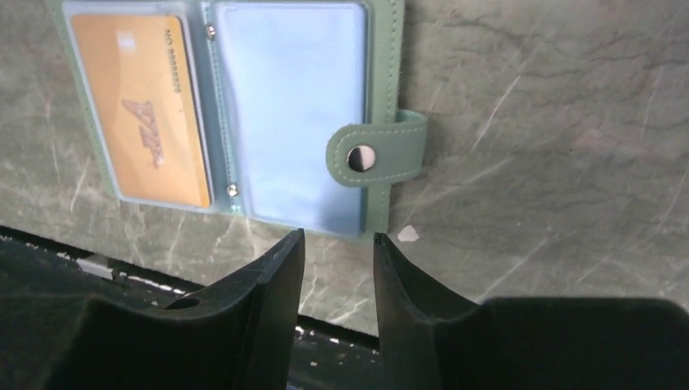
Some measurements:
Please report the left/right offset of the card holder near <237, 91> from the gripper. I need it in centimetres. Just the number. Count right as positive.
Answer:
-4.1
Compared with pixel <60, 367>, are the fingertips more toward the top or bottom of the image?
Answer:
top
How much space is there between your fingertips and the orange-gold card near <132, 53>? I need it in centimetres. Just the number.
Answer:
11.8
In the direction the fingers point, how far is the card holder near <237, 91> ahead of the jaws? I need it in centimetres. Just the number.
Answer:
4.3
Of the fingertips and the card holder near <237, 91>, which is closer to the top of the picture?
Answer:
the card holder near <237, 91>
